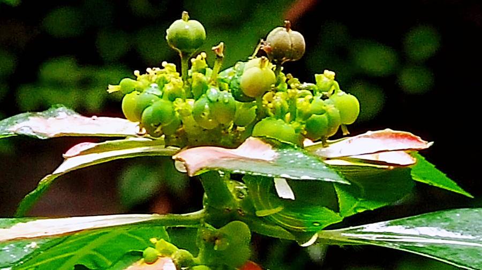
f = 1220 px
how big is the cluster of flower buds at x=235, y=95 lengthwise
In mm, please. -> 35 millimeters
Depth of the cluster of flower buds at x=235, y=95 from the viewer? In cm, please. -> 16.9 centimeters
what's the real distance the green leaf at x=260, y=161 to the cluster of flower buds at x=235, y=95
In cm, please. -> 1.8 centimeters
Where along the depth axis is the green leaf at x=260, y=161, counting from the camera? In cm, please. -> 15.4 centimeters
